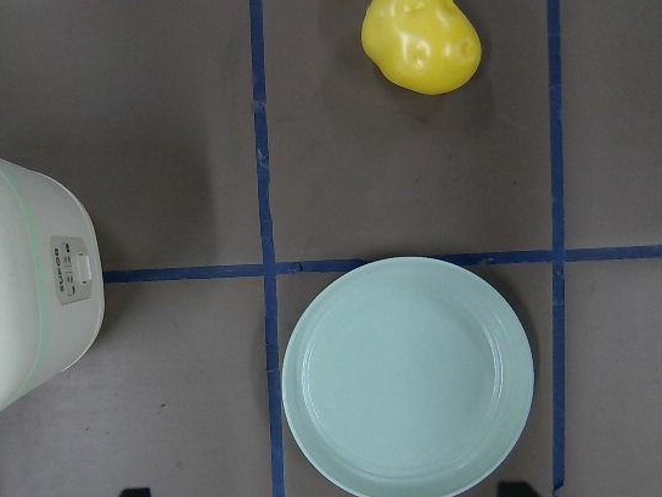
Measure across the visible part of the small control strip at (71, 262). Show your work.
Physical size: about 4.3 cm
Opposite edges: (69, 236), (74, 301)
Size in the image = sqrt((74 - 69)^2 + (301 - 236)^2) = 65 px
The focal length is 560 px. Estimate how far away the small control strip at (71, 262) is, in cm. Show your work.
Distance = focal length * physical size / size in the image = 560 * 4.3 / 65 = 37.0 cm
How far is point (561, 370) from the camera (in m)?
0.468
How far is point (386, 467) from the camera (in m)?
0.467
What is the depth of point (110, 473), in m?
0.477
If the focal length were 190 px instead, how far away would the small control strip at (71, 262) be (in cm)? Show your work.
Distance = focal length * physical size / size in the image = 190 * 4.3 / 65 = 12.6 cm
